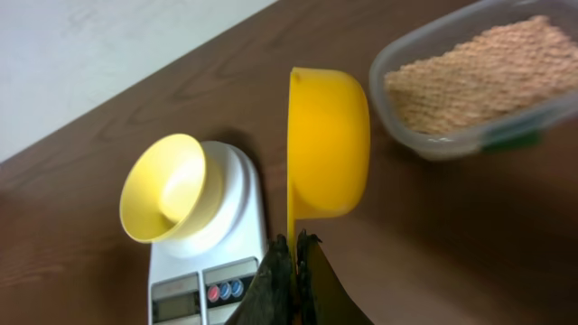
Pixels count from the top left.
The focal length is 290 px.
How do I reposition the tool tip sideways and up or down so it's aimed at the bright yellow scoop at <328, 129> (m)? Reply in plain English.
0.014 meters to the right and 0.040 meters up, then it's aligned.
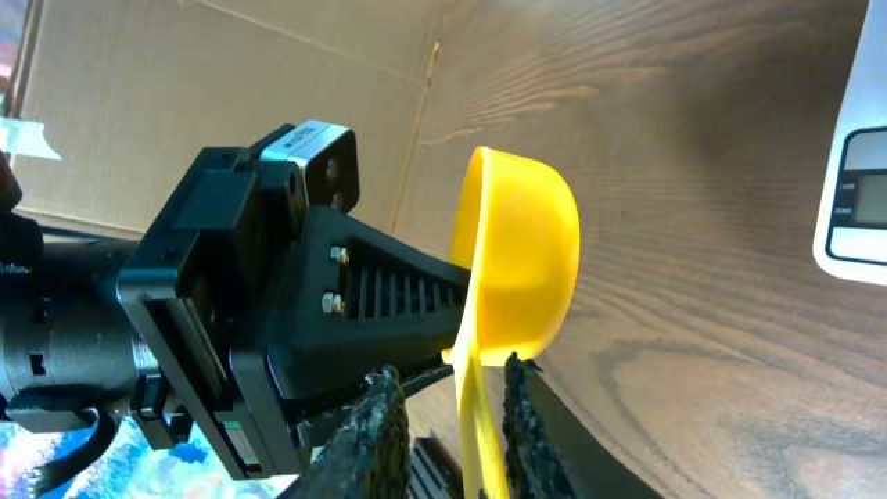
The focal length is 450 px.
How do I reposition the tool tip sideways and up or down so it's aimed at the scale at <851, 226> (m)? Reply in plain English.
0.172 meters to the right and 0.002 meters up, then it's aligned.
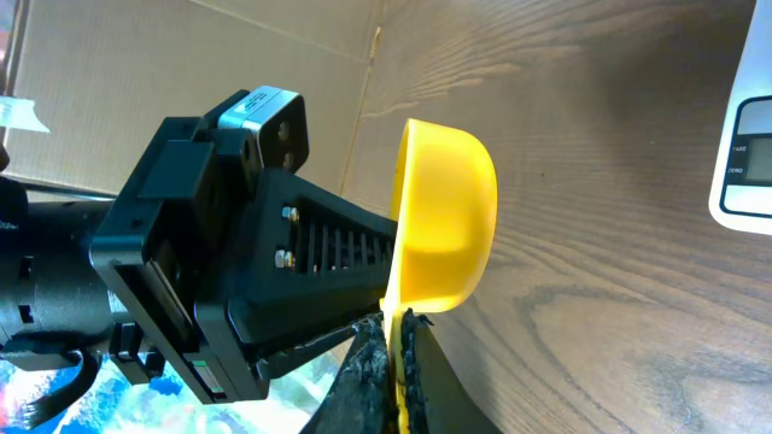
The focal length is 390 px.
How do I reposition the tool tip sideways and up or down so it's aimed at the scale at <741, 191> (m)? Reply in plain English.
0.170 meters to the right and 0.005 meters up, then it's aligned.
